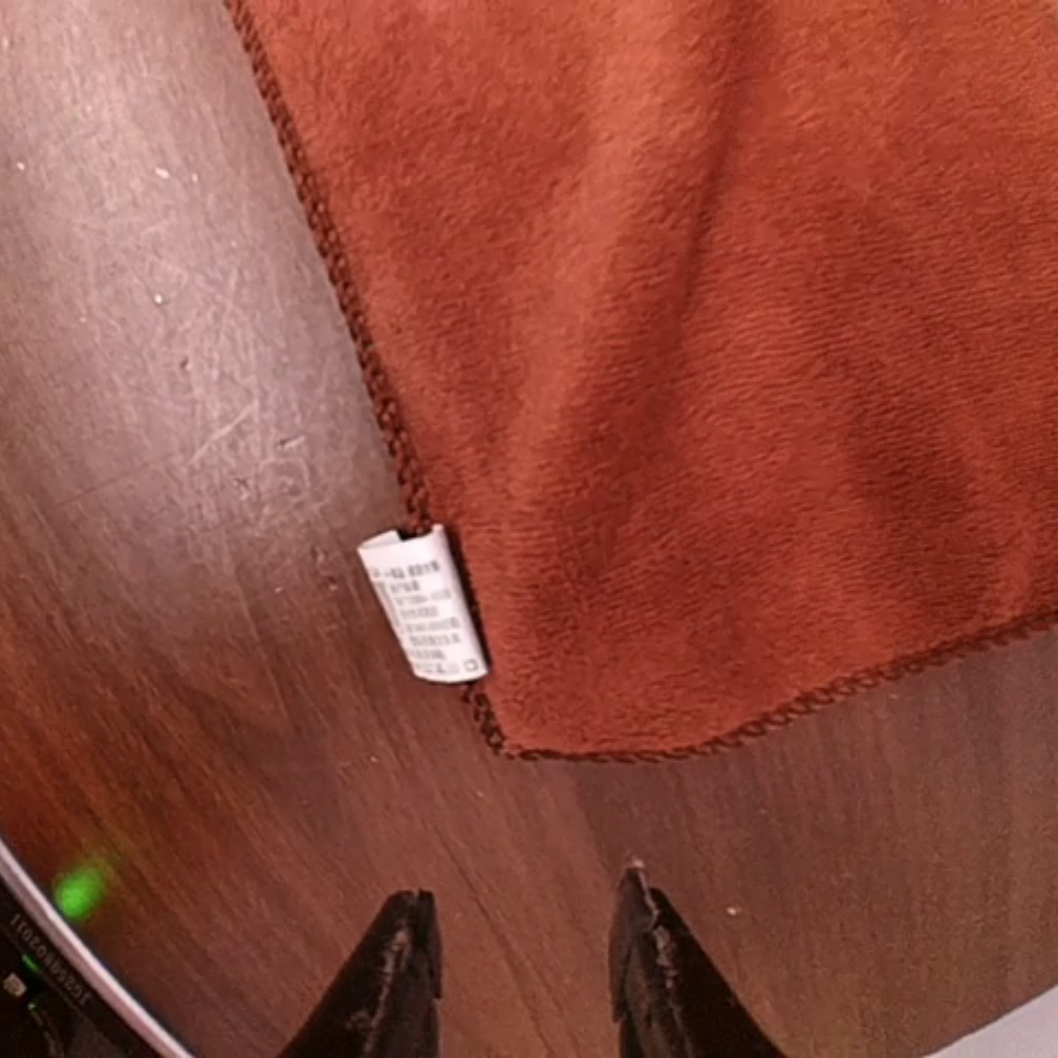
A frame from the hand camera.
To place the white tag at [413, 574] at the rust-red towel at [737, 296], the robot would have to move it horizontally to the right in the image.
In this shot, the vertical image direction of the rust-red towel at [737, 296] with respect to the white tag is up.
